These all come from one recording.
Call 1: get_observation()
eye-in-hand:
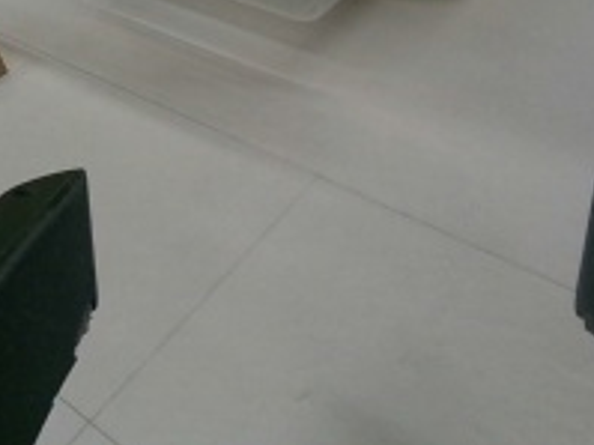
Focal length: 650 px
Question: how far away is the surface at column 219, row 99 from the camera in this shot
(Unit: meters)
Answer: around 0.224 metres

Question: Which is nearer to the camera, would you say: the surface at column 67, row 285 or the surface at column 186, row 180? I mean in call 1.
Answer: the surface at column 67, row 285

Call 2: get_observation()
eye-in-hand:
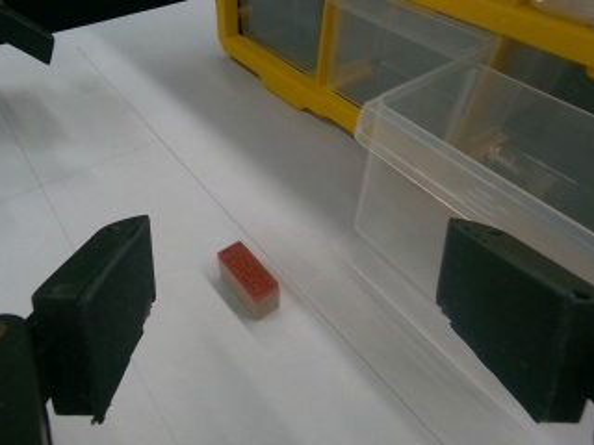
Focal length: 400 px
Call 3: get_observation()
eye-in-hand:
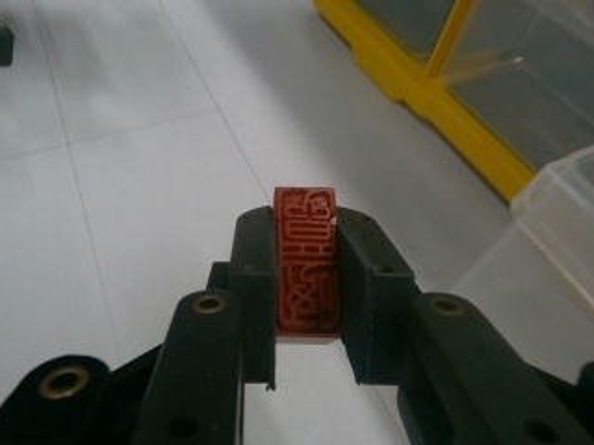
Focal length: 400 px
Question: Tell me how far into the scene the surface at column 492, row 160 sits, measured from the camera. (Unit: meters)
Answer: around 0.225 metres

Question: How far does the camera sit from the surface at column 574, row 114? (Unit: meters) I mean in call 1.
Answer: around 0.207 metres

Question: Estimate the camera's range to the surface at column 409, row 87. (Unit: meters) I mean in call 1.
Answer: around 0.221 metres

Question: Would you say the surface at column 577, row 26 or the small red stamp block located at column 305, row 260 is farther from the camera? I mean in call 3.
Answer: the surface at column 577, row 26

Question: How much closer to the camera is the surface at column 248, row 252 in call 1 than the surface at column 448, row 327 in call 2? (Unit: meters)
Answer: 0.035 metres

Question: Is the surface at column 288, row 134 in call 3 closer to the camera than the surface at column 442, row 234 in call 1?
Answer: nope

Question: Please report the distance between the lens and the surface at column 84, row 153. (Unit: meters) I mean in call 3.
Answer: around 0.222 metres

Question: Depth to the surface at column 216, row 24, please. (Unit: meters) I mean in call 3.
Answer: around 0.309 metres

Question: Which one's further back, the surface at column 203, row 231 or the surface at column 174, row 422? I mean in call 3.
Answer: the surface at column 203, row 231

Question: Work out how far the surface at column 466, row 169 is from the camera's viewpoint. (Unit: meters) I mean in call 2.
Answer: around 0.141 metres

